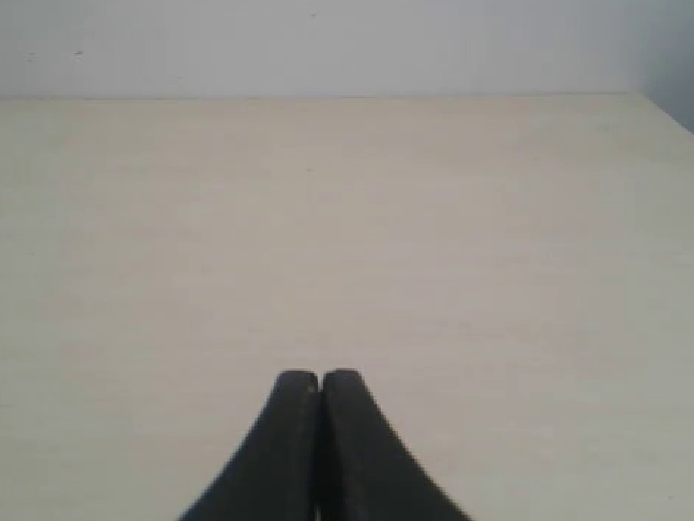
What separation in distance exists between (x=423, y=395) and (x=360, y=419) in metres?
0.280

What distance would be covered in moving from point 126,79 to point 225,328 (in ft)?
1.058

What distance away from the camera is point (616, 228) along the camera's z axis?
1.691ft

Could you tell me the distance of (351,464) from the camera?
0.089 metres

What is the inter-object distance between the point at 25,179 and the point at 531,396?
1.244 feet

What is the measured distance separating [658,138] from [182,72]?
42.0cm

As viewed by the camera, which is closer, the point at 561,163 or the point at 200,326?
the point at 200,326

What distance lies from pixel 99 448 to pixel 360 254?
204mm

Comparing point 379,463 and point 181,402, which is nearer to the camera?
point 379,463

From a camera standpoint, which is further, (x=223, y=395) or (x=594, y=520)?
(x=223, y=395)

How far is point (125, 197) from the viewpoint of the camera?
1.677ft

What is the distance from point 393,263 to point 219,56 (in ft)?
0.917

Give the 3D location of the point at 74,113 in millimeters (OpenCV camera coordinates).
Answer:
(-236, -127, 614)

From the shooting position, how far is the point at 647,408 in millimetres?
378

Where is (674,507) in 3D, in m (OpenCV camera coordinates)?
(0.142, 0.107, 0.331)

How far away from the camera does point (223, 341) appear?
0.398 metres

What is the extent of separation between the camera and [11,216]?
0.479m

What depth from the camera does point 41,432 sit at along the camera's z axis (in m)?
0.341

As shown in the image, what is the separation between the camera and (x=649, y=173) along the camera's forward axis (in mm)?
586

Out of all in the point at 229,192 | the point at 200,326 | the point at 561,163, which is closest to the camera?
the point at 200,326

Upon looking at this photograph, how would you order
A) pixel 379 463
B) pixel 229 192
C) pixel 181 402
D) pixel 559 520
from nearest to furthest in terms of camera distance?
pixel 379 463 < pixel 559 520 < pixel 181 402 < pixel 229 192

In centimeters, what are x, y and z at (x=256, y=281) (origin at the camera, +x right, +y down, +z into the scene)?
(-5.6, 1.3, 44.3)

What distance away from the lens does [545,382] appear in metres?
0.387
